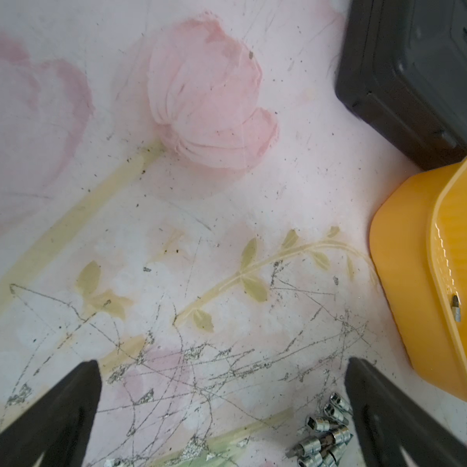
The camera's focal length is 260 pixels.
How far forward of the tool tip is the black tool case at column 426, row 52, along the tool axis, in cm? 20.1 centimeters
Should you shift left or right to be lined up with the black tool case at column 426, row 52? right
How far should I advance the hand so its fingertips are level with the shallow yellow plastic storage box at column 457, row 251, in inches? 9.1 inches
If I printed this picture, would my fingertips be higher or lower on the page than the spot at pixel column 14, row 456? higher
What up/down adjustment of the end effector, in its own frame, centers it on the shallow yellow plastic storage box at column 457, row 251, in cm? 9.4 centimeters down
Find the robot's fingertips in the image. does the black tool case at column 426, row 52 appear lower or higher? higher
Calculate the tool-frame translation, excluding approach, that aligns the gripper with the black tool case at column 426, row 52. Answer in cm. 17.4 centimeters to the right / 11.2 centimeters up
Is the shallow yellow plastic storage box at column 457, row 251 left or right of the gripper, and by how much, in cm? 30.9 centimeters to the right
